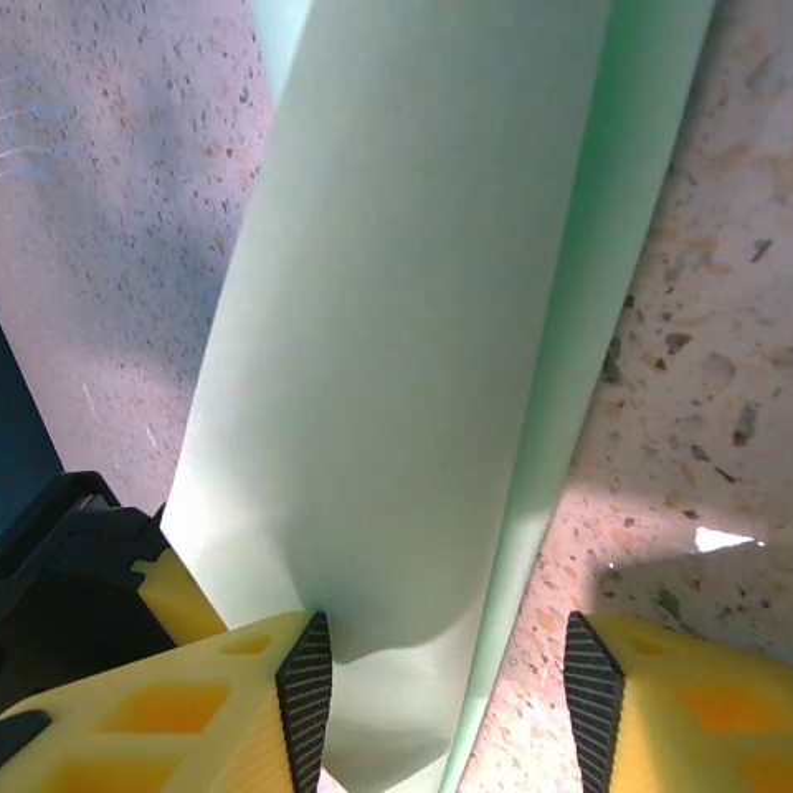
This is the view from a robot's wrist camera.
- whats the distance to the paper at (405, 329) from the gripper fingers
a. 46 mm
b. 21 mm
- a
